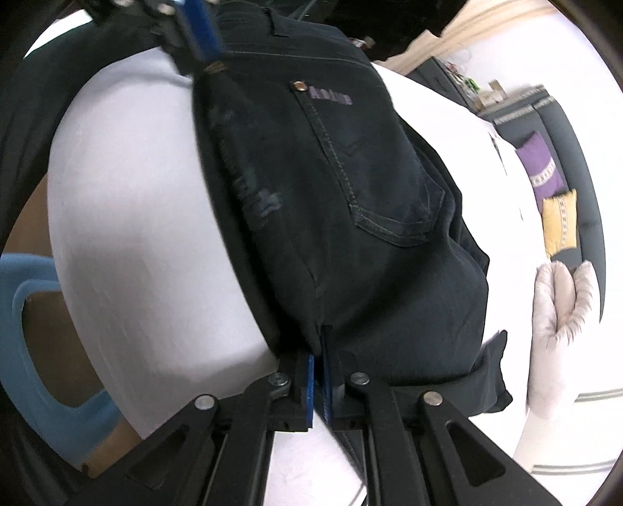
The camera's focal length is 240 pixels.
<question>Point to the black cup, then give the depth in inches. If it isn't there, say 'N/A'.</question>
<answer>N/A</answer>
<question>Find a bed and give the pixel. If it isn't there, say 'N/A'.</question>
<answer>129,194</answer>
<question>The surface at 268,233 from the surface at 133,312, distance? I need it in inches. Digits only.</question>
<answer>3.3</answer>
<question>Distance of the surface at 165,364 from the lens? I need it in inches. Digits only.</question>
<answer>4.1</answer>
